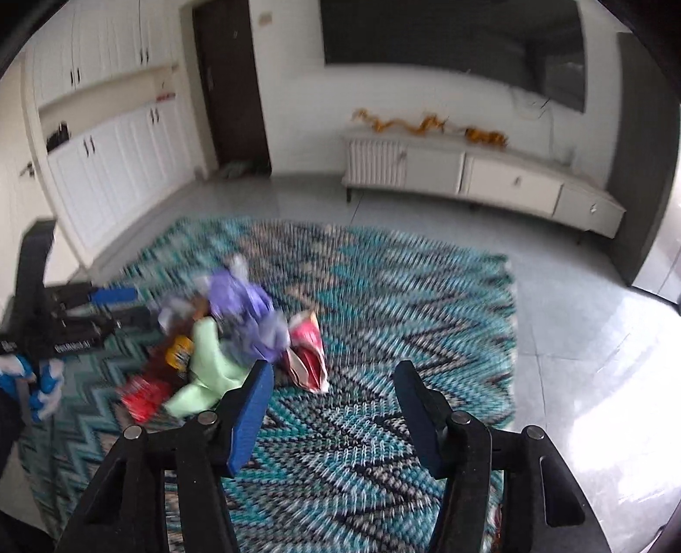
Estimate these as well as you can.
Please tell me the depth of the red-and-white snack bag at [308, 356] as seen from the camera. Approximately 0.202 metres
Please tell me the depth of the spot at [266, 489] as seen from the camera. Approximately 0.139 metres
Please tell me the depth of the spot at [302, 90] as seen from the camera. Approximately 1.335 metres
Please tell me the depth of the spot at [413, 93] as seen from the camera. Approximately 1.200 metres
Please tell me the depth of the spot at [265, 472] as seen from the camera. Approximately 0.149 metres
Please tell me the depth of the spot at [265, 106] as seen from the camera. Approximately 1.457 metres
